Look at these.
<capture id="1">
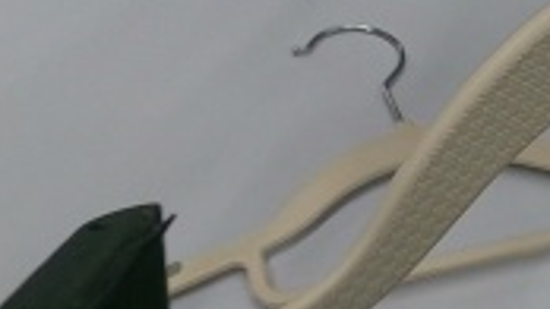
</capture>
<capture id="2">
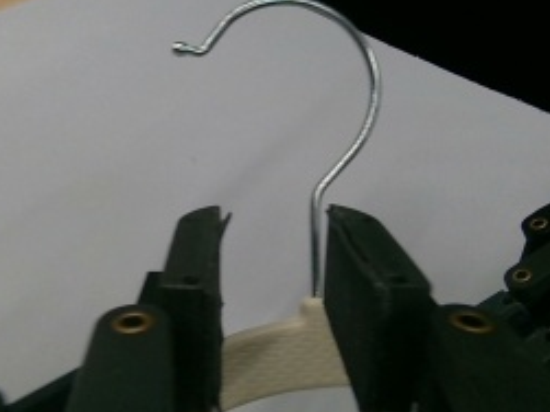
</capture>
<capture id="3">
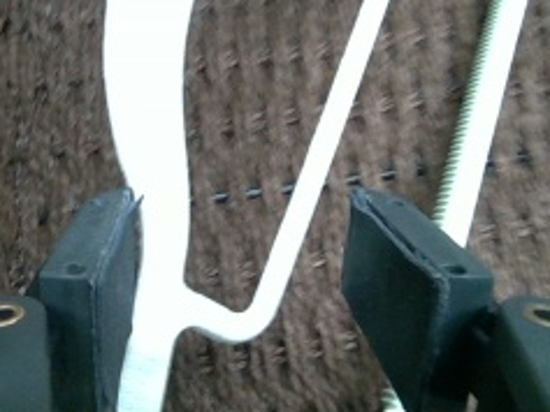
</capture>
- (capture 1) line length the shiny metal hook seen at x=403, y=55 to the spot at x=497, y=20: 5.8 centimeters
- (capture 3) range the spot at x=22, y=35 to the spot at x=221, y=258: 11.3 centimeters
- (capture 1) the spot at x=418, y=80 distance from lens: 31.9 centimeters
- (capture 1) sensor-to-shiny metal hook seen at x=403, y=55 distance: 32.9 centimeters
